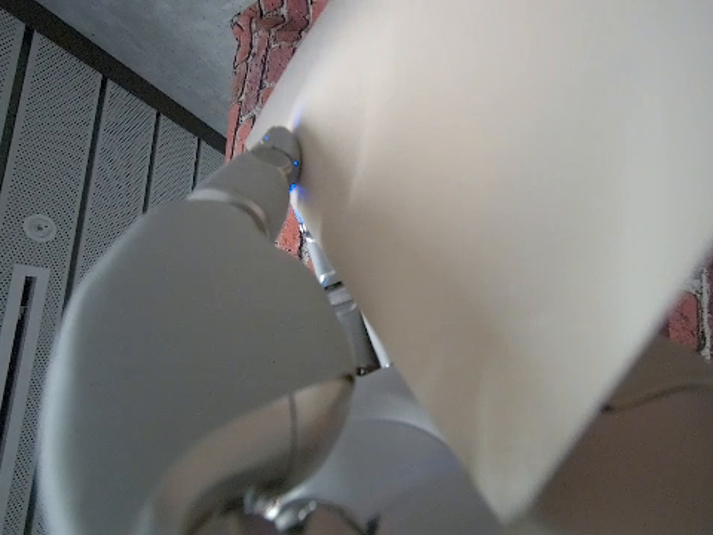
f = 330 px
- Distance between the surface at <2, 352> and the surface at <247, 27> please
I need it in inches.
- ~39.6in.
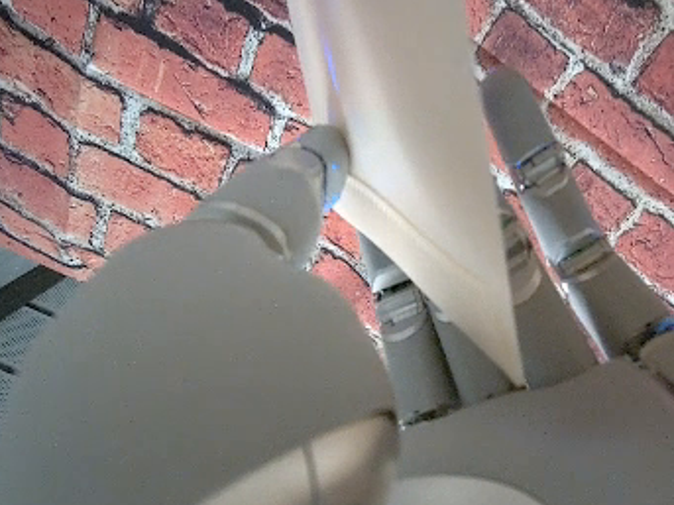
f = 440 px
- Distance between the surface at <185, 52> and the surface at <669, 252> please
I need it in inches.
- ~22.1in.
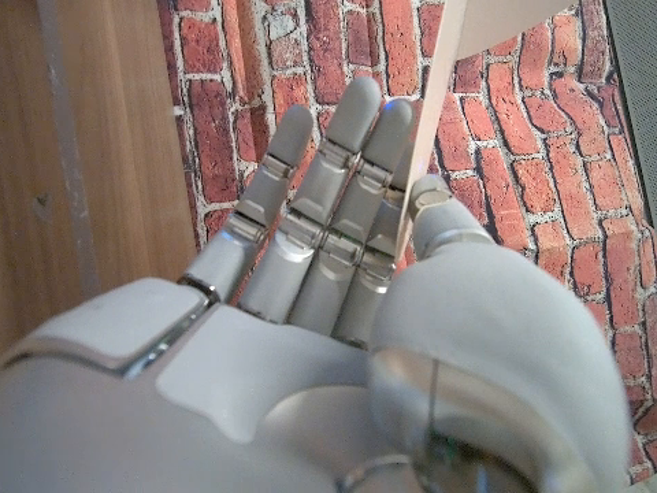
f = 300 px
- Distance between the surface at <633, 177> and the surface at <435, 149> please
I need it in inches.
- ~16.0in.
